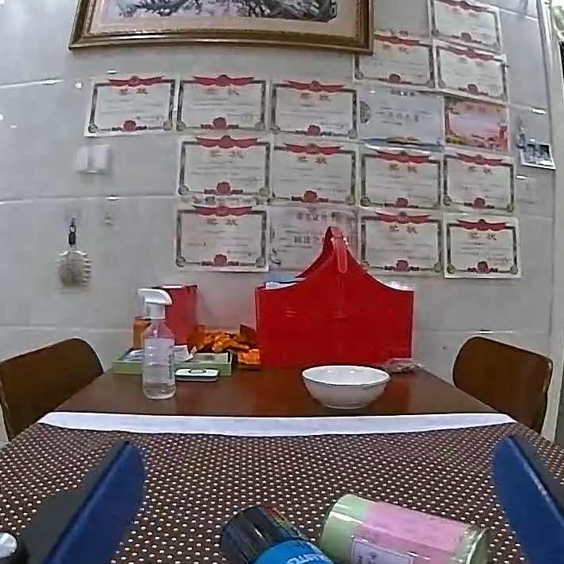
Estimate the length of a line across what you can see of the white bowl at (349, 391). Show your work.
Real size ≈ 14.9 cm
Edge pixels: (306, 387), (385, 387)
Size in pixels = 385 - 306 = 79 px
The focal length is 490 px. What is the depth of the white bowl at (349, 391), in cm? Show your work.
Distance from the camera = focal length × real size / size in pixels = 490 × 14.9 / 79 = 92.4 cm
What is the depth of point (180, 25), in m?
1.337
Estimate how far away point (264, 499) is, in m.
0.538
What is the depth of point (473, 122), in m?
1.501
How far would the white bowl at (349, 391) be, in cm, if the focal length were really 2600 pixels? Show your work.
Distance from the camera = focal length × real size / size in pixels = 2600 × 14.9 / 79 = 490.4 cm
